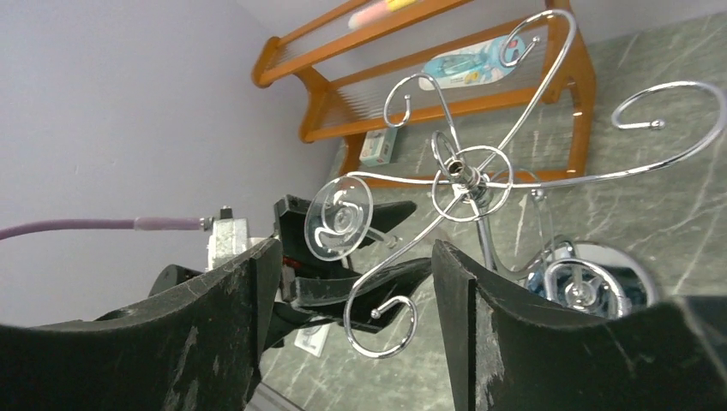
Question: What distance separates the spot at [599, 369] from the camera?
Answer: 47 millimetres.

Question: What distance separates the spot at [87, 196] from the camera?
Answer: 607 millimetres.

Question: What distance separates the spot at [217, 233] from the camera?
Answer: 250 millimetres.

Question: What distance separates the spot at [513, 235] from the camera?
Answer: 553 millimetres.

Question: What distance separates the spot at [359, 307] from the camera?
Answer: 303 millimetres.

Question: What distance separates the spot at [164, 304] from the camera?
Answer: 82 millimetres.

